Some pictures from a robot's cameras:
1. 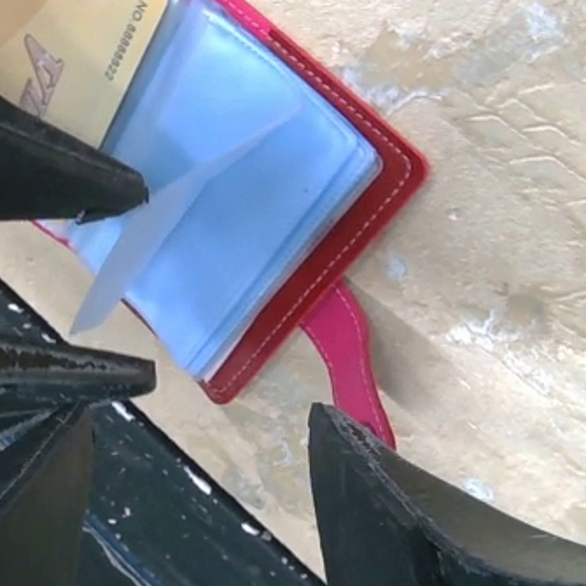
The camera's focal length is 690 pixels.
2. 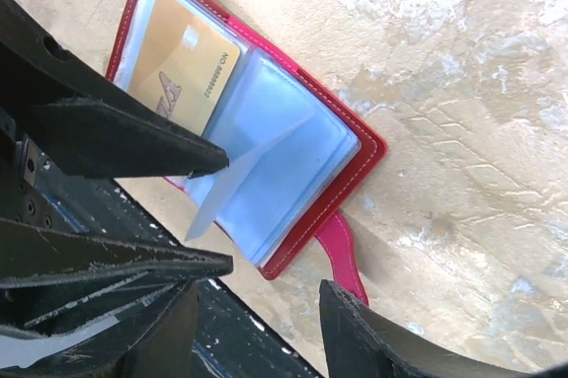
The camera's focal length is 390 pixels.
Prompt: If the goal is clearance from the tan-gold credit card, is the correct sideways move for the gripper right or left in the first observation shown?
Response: right

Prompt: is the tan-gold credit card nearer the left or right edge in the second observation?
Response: left

